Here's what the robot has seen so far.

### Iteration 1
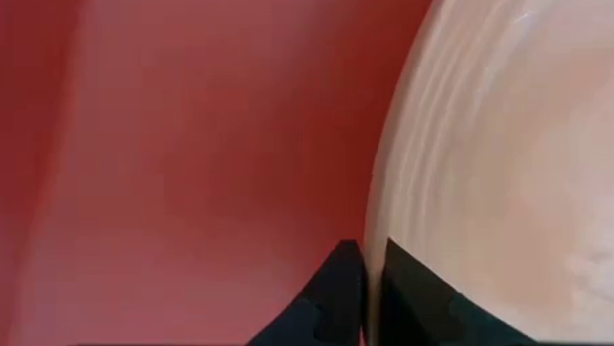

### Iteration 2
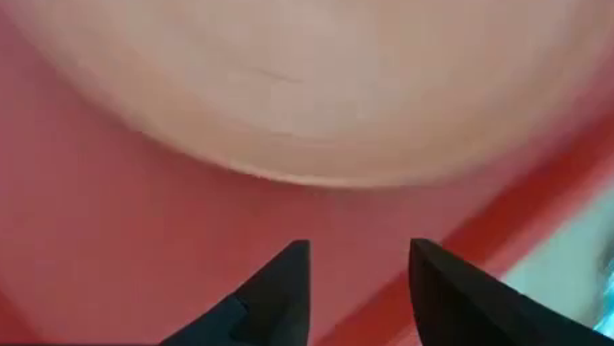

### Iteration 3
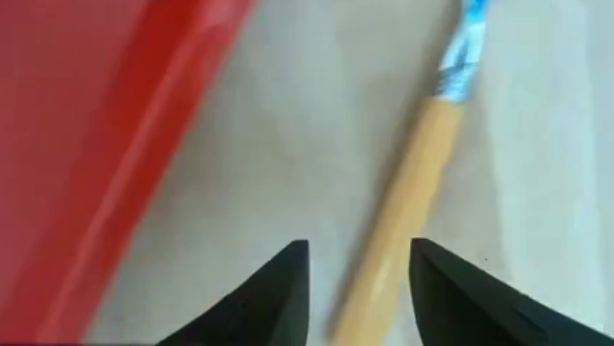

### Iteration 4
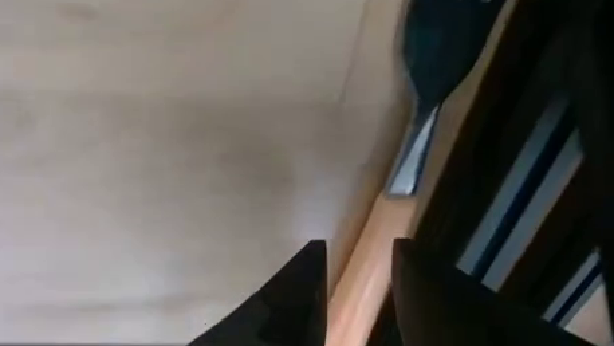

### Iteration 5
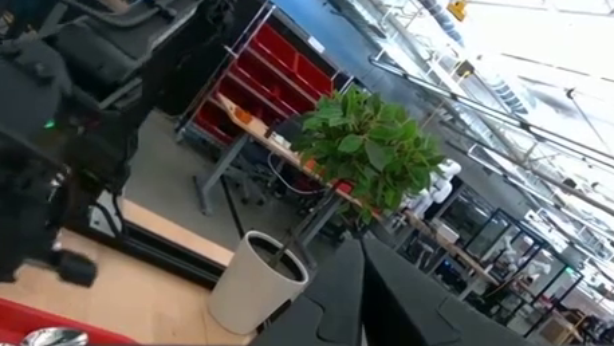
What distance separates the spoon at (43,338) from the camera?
43.9 cm.
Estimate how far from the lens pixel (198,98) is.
383.7 cm.
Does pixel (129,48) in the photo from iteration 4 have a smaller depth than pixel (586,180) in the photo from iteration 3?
Yes.
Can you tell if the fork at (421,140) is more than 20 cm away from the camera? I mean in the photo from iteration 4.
No.
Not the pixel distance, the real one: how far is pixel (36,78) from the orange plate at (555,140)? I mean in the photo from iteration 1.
13.5 cm.
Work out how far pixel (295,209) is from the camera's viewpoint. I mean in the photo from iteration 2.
18.2 cm.
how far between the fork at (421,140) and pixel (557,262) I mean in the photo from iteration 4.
5.4 cm.
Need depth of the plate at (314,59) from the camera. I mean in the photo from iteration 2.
18.0 cm.
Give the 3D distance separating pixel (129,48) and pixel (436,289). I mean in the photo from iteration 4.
6.9 cm.
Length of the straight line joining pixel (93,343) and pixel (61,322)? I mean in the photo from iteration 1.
1.0 cm.
